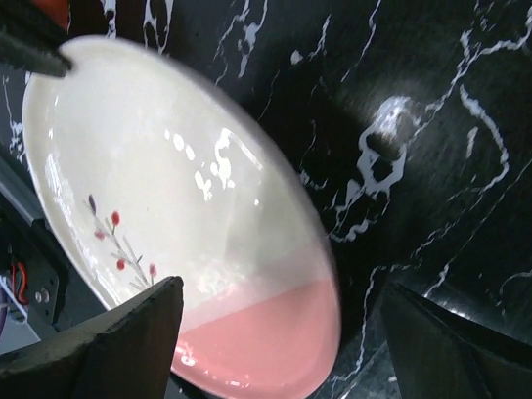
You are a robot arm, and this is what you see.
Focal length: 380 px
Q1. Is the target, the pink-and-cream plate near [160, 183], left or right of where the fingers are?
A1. left

